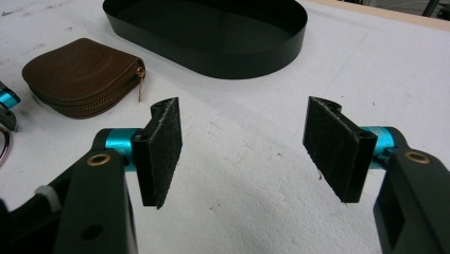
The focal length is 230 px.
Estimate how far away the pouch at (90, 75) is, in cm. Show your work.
True span ≈ 9.6 cm
Opposite edges: (38, 97), (136, 56)
Span in pixels = √((136 − 38)² + (97 − 56)²) = 106 px
Distance from the camera = focal length × true span / span in pixels = 230 × 9.6 / 106 = 20.8 cm
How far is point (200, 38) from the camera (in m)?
0.294
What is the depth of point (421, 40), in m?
0.253
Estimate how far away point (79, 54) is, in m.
0.240
